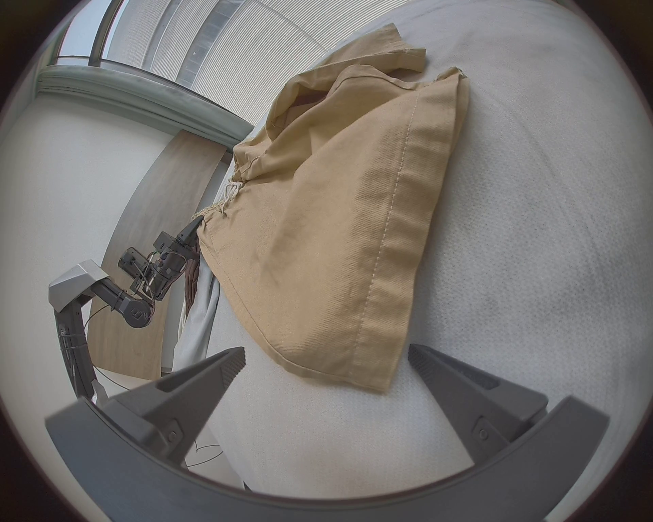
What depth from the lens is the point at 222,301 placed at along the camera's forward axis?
28.9cm

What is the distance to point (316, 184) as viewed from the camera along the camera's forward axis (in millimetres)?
107

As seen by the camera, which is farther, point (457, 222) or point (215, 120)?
point (215, 120)

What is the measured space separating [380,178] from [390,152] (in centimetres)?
1.3

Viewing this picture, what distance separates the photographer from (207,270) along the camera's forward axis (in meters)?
0.34

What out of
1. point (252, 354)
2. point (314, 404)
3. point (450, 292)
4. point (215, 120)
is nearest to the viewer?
point (450, 292)

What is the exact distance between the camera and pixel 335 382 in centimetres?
8.9

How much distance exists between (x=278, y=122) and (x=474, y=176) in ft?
0.69

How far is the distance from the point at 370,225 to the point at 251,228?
219 mm

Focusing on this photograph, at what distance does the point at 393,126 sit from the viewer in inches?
2.63

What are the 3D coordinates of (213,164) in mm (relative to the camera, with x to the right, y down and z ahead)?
(-770, -662, 993)

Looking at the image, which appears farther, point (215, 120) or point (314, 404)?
point (215, 120)

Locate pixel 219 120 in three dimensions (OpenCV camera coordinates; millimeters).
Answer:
(-694, -918, 849)

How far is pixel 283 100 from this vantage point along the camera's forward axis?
143 mm

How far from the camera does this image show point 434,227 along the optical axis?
0.08 m

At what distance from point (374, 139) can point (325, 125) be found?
0.09 meters

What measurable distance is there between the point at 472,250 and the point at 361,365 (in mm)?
71

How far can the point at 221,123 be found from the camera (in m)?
0.86

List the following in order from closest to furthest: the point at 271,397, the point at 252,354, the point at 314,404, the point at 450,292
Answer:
the point at 450,292 → the point at 314,404 → the point at 271,397 → the point at 252,354

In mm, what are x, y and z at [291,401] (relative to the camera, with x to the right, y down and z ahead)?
(-25, 101, 106)

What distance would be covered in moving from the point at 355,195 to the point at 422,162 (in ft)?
0.11

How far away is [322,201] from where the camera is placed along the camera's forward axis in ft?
0.34

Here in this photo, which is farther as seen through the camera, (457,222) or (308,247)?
(308,247)
